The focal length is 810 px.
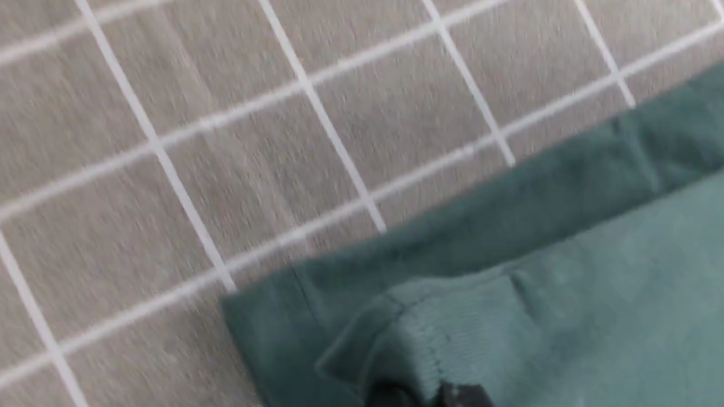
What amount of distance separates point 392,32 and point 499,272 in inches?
3.30

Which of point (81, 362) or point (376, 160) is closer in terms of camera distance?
point (81, 362)

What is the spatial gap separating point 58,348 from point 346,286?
0.080 m

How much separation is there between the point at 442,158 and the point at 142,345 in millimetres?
104

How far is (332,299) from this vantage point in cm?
23.4

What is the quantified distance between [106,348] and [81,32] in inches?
3.59

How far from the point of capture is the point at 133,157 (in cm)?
23.7

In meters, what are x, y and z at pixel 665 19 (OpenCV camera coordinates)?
(0.104, -0.063, 0.277)

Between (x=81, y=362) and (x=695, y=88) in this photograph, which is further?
(x=695, y=88)

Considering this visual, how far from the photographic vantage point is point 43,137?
234 mm

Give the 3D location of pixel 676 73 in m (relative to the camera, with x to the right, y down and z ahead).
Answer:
(0.107, -0.044, 0.273)

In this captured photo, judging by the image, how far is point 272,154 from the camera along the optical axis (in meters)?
0.244

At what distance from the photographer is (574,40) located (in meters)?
0.269

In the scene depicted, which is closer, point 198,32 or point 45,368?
point 45,368

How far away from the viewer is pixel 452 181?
0.823 feet

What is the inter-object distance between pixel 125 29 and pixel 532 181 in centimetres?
13.1

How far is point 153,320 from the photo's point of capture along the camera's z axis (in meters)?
0.228

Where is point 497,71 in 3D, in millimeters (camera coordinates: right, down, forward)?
(44, -43, 262)

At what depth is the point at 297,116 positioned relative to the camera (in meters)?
0.248

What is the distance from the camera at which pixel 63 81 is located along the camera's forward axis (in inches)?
9.40

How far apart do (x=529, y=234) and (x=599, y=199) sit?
0.084 feet
